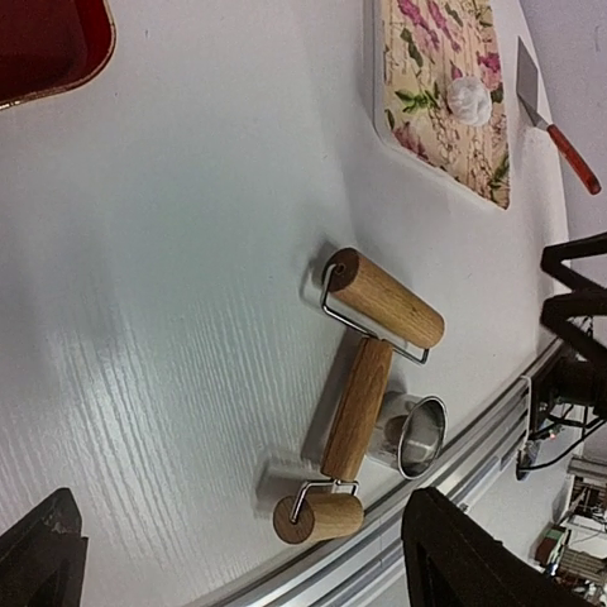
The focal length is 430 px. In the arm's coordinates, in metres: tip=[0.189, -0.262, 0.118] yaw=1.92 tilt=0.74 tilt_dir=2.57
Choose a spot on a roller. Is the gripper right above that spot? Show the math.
Roller: pixel (362, 392)
Going straight down, the gripper lands at: (102, 403)
Gap right in the picture ≈ 0.147 m
Gap up in the picture ≈ -0.011 m (as if seen from straight overhead; perspective puts the point's pixel above the landing spot)
Picture right, in the arm's axes = (cos(yaw), sin(yaw)) = (cos(1.92), sin(1.92)) = (-0.342, 0.940)
Picture up, in the arm's axes = (-sin(yaw), cos(yaw)) = (-0.940, -0.342)
Move = gap right × picture right + gap up × picture up = 0.147 × (-0.342, 0.940) + (-0.011) × (-0.940, -0.342) = (-0.040, 0.142) m
Target = tip + move = (0.189, -0.262) + (-0.040, 0.142) = (0.149, -0.120) m
Length of the move = √((-0.040)² + 0.142²) = 0.148 m
Lined up (within 0.02 m)? 0.148 ≥ 0.02, so no
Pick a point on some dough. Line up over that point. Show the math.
Dough: pixel (468, 98)
Going straight down, the gripper lands at: (102, 403)
Gap right in the picture ≈ 0.277 m
Gap up in the picture ≈ 0.213 m
Picture right, in the arm's axes = (cos(yaw), sin(yaw)) = (cos(1.92), sin(1.92)) = (-0.342, 0.940)
Picture up, in the arm's axes = (-sin(yaw), cos(yaw)) = (-0.940, -0.342)
Move = gap right × picture right + gap up × picture up = 0.277 × (-0.342, 0.940) + 0.213 × (-0.940, -0.342) = (-0.295, 0.188) m
Target = tip + move = (0.189, -0.262) + (-0.295, 0.188) = (-0.106, -0.074) m
Length of the move = √((-0.295)² + 0.188²) = 0.350 m
Lined up before the move (within 0.02 m)? 0.350 ≥ 0.02, so no
